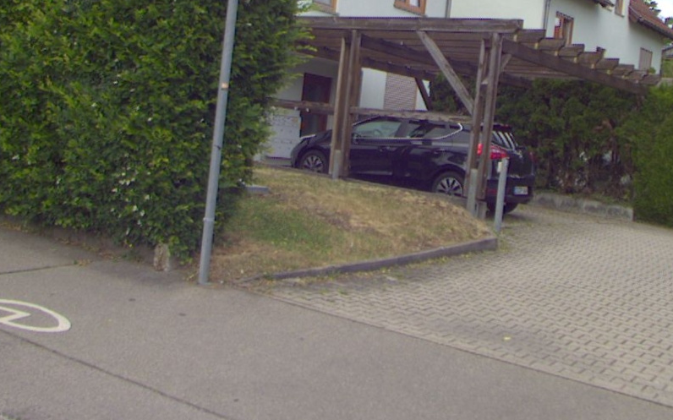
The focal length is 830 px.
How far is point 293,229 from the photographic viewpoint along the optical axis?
8.82 meters

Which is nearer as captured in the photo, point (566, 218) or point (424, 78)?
point (566, 218)

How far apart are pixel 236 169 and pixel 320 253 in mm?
1298

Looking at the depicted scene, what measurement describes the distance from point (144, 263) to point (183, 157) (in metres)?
1.02

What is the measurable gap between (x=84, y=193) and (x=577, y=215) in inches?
421

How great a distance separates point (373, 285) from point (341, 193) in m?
3.17

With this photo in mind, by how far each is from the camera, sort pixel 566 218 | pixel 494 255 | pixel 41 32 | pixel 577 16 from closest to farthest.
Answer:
pixel 41 32 → pixel 494 255 → pixel 566 218 → pixel 577 16

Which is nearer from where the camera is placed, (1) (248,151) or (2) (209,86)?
(2) (209,86)

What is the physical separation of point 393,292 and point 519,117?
9871 millimetres

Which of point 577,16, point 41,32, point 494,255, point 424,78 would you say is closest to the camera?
point 41,32

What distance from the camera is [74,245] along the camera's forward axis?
775cm

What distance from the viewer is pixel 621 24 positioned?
28.7 metres

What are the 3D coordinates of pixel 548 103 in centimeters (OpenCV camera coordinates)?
(422, -204, 1643)

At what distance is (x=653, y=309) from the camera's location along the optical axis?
307 inches

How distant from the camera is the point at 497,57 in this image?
1075 centimetres

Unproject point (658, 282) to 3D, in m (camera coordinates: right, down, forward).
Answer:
(3.56, 0.77, 9.23)

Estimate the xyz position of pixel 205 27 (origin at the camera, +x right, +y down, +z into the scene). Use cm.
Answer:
(-107, -143, 673)

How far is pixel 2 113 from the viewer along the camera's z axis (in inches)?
294

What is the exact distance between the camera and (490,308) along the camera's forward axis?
7205 millimetres

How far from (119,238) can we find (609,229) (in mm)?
8818

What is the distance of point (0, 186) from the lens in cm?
815

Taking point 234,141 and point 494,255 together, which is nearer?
point 234,141

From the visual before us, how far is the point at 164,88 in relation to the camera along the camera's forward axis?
22.0 feet
